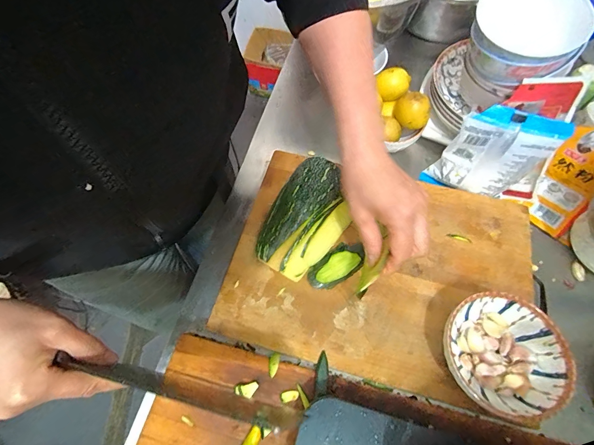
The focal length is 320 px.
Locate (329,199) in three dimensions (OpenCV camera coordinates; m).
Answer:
(0.040, -0.028, 0.391)

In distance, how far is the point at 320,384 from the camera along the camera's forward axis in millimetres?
341

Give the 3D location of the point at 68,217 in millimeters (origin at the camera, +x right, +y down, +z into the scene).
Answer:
(-271, -6, 375)

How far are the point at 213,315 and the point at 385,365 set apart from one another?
0.207 m

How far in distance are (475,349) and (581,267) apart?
0.221 m

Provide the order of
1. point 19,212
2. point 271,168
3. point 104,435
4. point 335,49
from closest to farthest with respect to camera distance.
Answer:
point 335,49 < point 19,212 < point 271,168 < point 104,435

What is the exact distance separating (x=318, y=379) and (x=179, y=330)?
0.181 meters

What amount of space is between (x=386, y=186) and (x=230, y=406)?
0.283 m

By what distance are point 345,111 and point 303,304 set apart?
0.227m

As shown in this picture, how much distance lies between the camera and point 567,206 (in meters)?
0.452

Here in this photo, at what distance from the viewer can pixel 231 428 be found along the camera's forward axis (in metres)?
0.335

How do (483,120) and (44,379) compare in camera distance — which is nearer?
(44,379)

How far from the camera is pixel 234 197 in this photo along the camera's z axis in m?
0.493

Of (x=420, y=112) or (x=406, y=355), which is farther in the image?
(x=420, y=112)

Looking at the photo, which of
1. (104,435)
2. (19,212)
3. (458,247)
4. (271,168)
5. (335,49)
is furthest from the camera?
(104,435)

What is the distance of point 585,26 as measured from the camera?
371mm

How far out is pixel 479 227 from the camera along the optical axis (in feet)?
1.408

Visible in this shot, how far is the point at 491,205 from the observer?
442 millimetres

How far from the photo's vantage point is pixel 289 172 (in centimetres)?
46.7

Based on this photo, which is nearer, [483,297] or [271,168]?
[483,297]

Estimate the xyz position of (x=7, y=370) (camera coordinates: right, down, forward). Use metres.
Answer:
(-0.200, 0.102, 0.220)

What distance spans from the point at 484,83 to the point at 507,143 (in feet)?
0.359

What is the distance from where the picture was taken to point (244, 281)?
40.0cm
